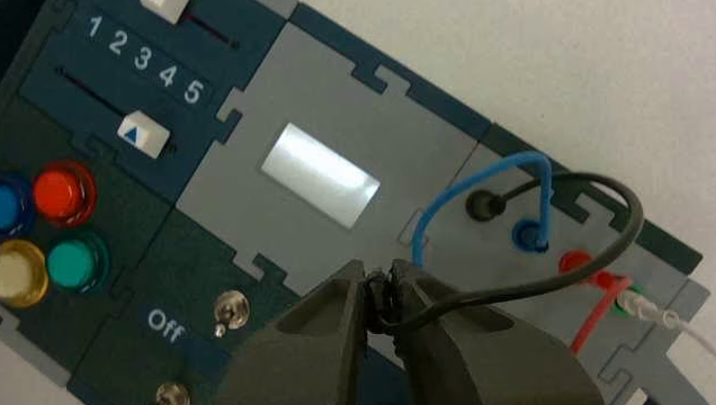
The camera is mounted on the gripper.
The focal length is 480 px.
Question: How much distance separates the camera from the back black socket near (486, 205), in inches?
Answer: 7.8 inches

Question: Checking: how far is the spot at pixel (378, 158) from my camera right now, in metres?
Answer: 0.208 metres

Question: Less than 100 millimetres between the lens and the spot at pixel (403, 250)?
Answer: no

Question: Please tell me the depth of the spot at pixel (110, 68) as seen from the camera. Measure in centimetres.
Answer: 22.2 centimetres

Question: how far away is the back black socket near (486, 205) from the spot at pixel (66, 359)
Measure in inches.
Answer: 8.4 inches

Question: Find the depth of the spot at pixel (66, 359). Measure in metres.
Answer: 0.233 metres

